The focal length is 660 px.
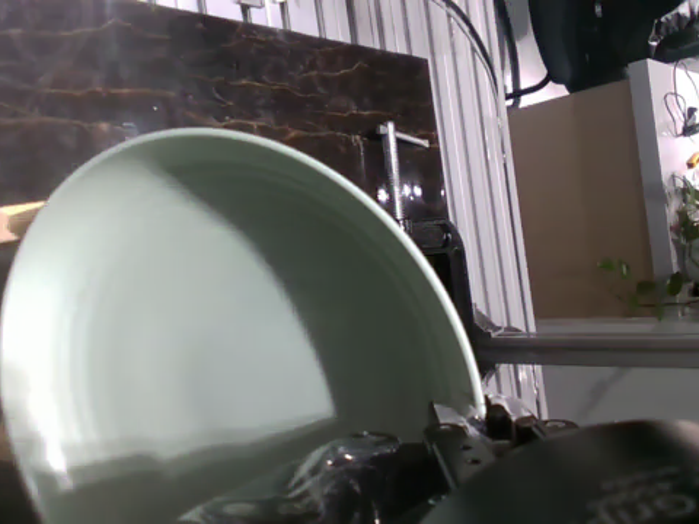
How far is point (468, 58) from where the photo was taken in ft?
2.559

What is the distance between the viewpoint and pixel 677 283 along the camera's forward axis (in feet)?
6.035

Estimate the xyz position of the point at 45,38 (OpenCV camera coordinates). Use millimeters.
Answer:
(-183, -135, 404)

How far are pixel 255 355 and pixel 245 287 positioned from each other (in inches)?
0.99

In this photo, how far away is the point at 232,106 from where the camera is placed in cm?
50.6

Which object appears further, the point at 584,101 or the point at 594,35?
the point at 594,35

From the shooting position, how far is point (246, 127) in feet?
1.693

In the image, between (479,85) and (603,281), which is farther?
(603,281)

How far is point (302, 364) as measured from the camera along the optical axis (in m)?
0.237

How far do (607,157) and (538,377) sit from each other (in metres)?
1.297

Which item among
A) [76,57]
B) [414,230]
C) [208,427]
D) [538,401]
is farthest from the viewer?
[538,401]

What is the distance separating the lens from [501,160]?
2.701ft

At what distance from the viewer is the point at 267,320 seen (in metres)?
0.237

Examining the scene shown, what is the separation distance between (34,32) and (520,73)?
2163 mm

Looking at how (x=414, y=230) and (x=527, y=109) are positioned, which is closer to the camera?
(x=414, y=230)

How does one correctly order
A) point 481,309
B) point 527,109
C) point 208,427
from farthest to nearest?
point 527,109 → point 481,309 → point 208,427

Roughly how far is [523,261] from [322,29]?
1.353ft

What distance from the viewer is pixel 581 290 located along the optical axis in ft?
6.635

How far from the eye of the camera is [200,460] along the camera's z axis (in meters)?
0.238

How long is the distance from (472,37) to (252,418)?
0.668 meters

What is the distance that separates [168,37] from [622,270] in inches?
68.58

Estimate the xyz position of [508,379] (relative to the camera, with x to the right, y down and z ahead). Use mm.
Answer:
(190, 140, 783)

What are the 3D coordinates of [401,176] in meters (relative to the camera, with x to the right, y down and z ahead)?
(0.051, -0.084, 0.651)
